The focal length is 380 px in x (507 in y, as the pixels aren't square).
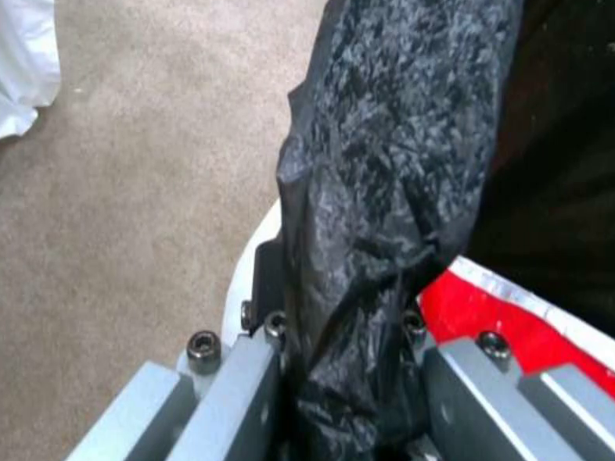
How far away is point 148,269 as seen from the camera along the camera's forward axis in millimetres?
570

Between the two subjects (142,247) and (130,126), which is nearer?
(142,247)

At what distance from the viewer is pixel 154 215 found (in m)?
0.624

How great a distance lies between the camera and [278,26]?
112.3 cm

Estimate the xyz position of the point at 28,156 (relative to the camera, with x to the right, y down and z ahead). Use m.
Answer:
(-0.447, -0.089, 0.590)

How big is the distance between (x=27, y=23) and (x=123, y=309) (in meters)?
0.307

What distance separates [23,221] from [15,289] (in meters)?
0.089

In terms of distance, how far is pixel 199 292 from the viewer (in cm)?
58.4

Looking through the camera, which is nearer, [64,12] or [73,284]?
[73,284]

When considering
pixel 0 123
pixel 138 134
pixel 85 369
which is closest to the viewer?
pixel 85 369

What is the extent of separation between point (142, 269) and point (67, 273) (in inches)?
3.93

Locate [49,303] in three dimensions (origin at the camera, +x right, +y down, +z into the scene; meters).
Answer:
(-0.342, 0.073, 0.490)

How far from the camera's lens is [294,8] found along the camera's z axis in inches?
47.86

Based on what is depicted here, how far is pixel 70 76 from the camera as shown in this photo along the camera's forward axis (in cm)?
71.8

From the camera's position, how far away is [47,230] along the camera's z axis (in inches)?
21.23

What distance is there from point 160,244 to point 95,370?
0.177 metres

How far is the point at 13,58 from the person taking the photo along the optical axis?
1.691 ft

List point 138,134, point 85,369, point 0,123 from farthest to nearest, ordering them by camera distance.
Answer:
point 138,134 → point 0,123 → point 85,369

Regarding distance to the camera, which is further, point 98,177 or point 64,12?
point 64,12

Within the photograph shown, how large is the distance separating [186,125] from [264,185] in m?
0.182

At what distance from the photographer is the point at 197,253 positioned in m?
0.618

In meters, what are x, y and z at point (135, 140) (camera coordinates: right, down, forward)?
(-0.315, -0.125, 0.691)

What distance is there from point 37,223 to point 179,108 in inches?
13.06
